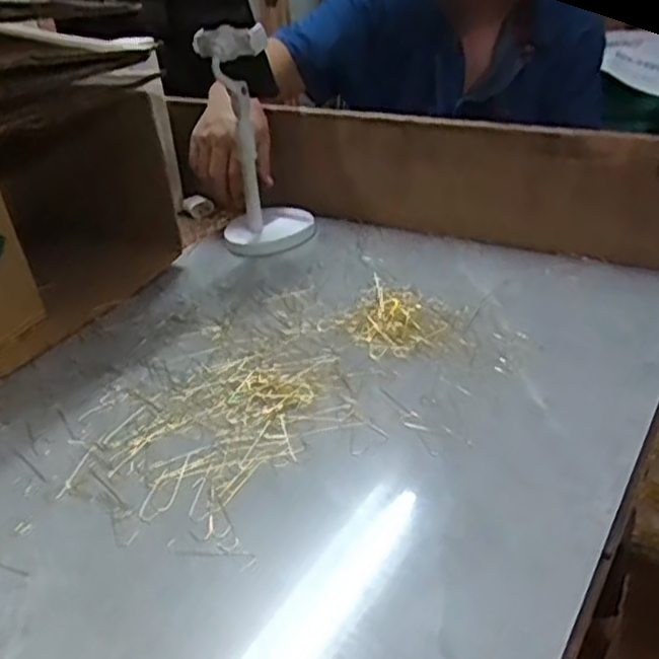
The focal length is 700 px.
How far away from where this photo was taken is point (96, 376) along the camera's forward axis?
688 mm

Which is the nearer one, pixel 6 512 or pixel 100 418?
pixel 6 512

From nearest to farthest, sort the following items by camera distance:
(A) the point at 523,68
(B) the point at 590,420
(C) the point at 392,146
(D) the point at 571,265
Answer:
(B) the point at 590,420
(D) the point at 571,265
(C) the point at 392,146
(A) the point at 523,68

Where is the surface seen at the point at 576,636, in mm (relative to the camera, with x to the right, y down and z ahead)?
(147, 183, 420)

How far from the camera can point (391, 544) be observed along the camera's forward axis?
0.47m

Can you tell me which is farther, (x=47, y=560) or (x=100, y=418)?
(x=100, y=418)

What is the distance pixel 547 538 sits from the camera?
46.5 cm

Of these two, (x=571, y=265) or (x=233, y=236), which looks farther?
(x=233, y=236)

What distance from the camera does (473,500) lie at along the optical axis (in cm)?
48.9

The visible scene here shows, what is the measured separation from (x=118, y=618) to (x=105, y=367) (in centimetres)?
31.3

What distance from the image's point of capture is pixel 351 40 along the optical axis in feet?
3.90

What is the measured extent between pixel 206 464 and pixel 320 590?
0.15 m

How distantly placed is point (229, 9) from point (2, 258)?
1.216 feet

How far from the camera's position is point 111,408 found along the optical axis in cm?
63.6

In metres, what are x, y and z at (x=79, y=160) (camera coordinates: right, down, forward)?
(-0.303, -0.205, 0.853)

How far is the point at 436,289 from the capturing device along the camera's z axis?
0.82 m

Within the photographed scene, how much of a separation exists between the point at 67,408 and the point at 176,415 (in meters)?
0.11

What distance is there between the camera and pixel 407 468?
524 mm

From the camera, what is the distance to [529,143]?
0.79 metres

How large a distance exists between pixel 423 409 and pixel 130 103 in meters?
0.49

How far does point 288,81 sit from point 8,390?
0.77 m

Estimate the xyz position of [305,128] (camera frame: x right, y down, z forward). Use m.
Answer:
(-0.033, -0.278, 0.972)

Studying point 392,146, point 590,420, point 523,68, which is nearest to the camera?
point 590,420
